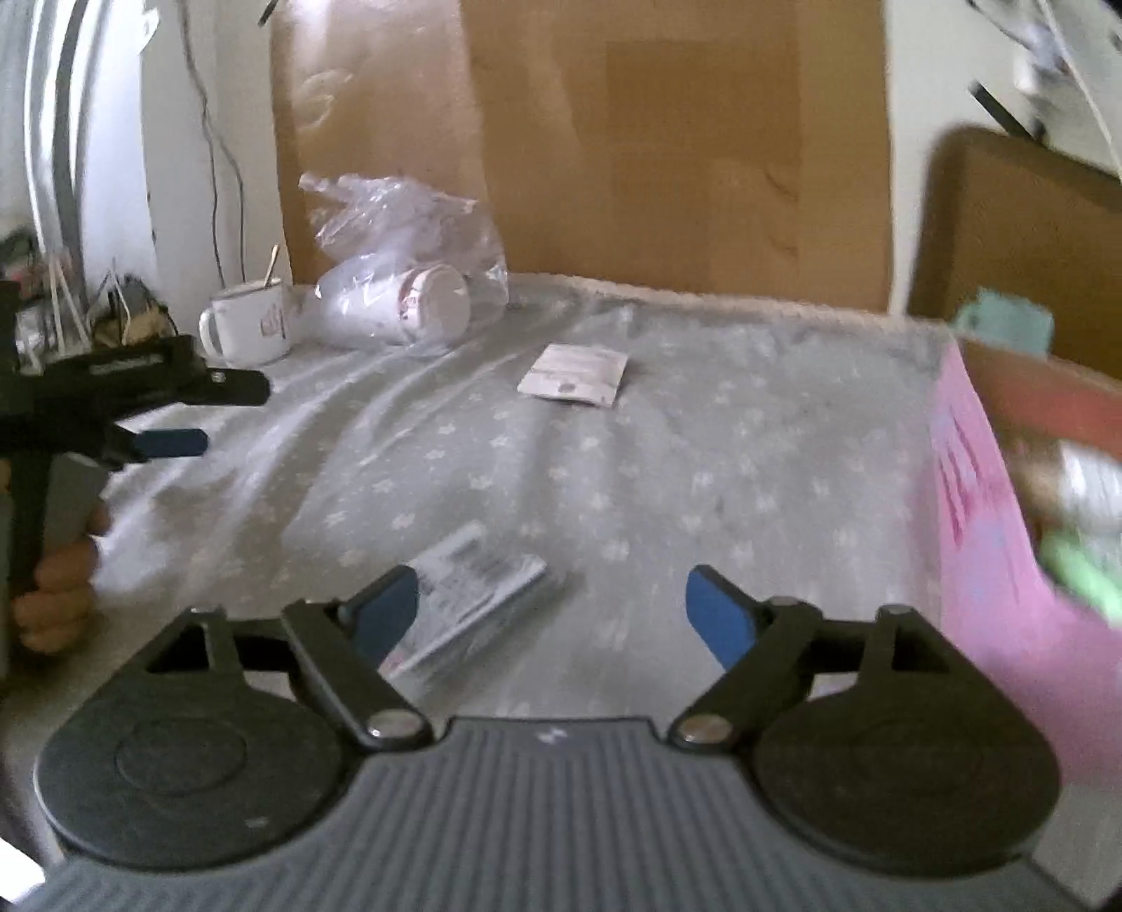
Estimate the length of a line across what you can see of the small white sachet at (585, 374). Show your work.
Real span ≈ 7.0 cm
Edge pixels: (532, 366), (621, 380)
Apparent span = √((621 - 532)² + (380 - 366)²) = 90 px
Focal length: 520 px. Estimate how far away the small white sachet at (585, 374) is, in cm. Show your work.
Depth = focal length · real span / apparent span = 520 · 7.0 / 90 = 40.4 cm
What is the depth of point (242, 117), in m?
0.59
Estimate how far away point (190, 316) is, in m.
0.68
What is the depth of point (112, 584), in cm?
20.6
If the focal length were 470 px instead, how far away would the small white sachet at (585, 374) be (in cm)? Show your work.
Depth = focal length · real span / apparent span = 470 · 7.0 / 90 = 36.6 cm
